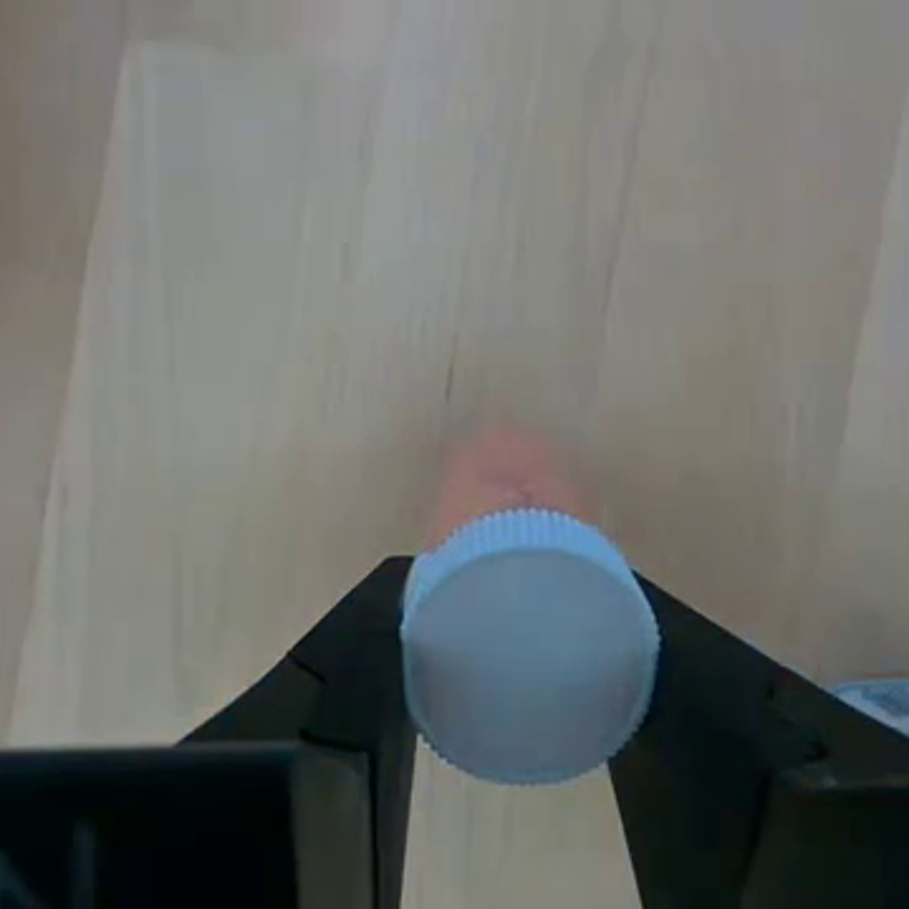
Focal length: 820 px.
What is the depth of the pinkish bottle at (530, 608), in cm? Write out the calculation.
Real size ≈ 2.4 cm
Edges: (405, 608), (650, 608)
Size in the image = 650 - 405 = 245 px
Depth = focal length · real size / size in the image = 820 · 2.4 / 245 = 8.0 cm
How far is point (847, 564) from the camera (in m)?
0.147
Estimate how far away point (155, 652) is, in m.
0.148
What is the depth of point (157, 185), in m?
0.145
